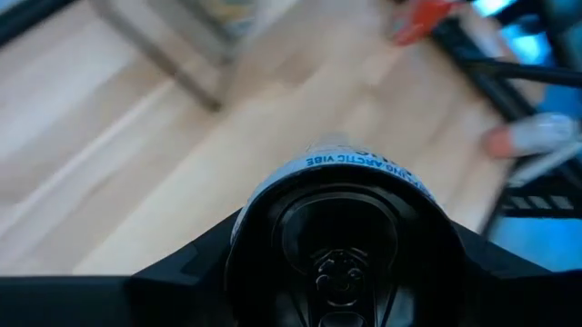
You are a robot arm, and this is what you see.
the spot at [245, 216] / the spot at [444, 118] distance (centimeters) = 58.1
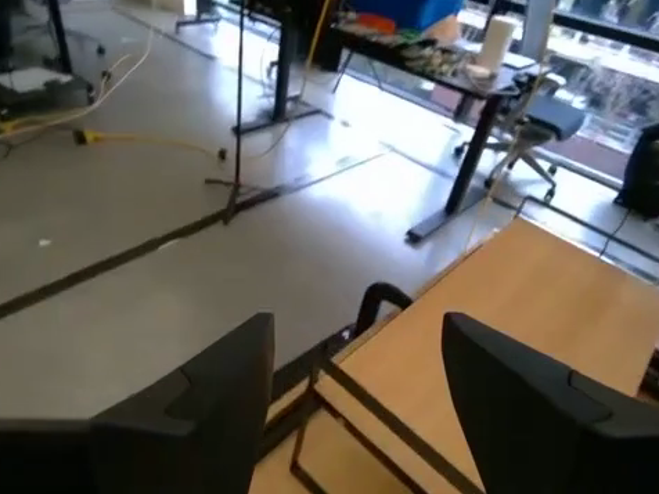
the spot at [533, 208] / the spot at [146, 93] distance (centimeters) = 264.4
